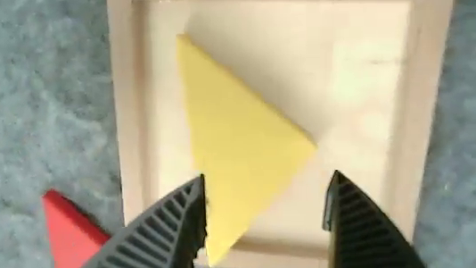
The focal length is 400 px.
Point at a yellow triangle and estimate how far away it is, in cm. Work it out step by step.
Location: (241, 142)
Edges: (191, 151), (307, 133)
Size in pixels = √((307 - 191)² + (151 - 133)²) = 117 px
Real size ≈ 4.5 cm
Distance from the camera = focal length · real size / size in pixels = 400 · 4.5 / 117 = 15.4 cm
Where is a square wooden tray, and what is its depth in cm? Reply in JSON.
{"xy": [427, 87], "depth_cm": 13.9}
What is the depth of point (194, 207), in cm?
11.4
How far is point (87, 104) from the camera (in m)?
0.164
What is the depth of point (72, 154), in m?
0.172
